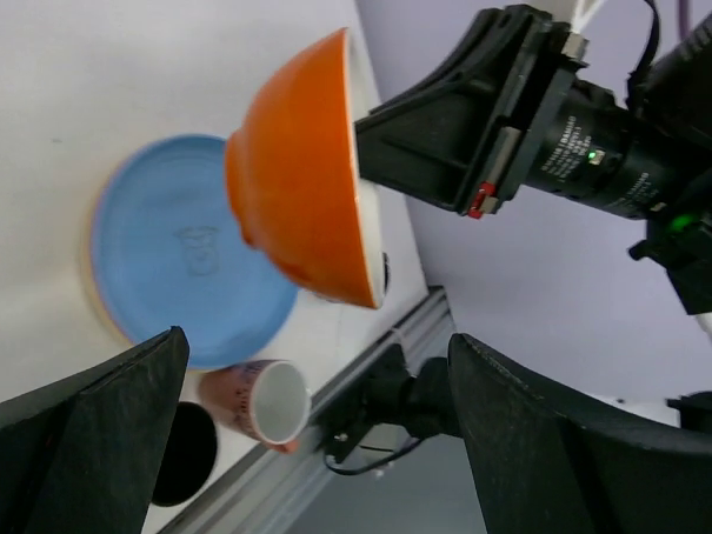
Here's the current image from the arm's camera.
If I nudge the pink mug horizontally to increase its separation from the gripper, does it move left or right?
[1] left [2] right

1

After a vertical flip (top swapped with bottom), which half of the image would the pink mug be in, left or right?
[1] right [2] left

2

